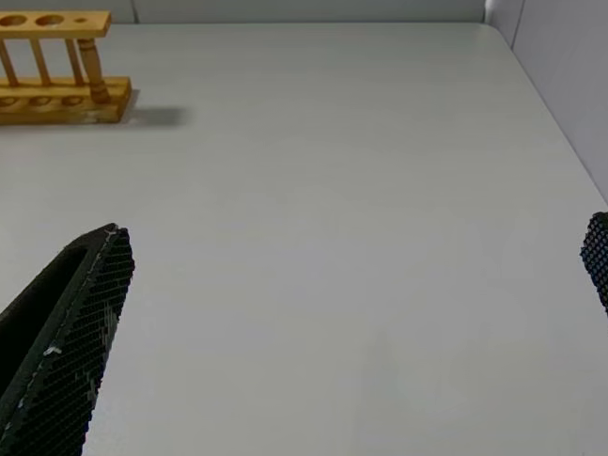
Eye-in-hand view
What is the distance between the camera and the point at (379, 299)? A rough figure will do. about 40 centimetres
